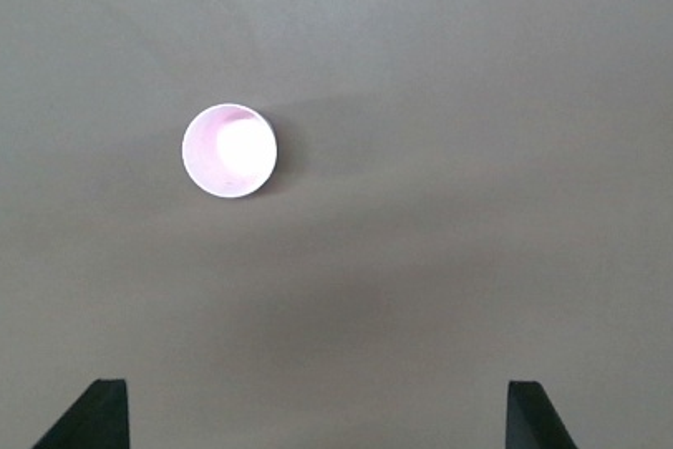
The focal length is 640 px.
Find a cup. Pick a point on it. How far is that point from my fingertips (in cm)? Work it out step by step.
Where the fingertips would meet: at (321, 395), depth ≈ 16.4 cm
Cup: at (229, 151), depth ≈ 59.5 cm
Ahead = object depth − fingertip depth = 59.5 − 16.4 = 43.1 cm
Right of the fingertips ≈ -11.2 cm
Down from the fingertips ≈ -6.4 cm
Straight-line distance = √(ahead² + right² + down²) = √(43.1² + (-11.2)² + (-6.4)²) = 45.0 cm
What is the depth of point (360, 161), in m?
0.606
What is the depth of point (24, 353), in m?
0.618
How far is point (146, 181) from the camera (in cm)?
60.2
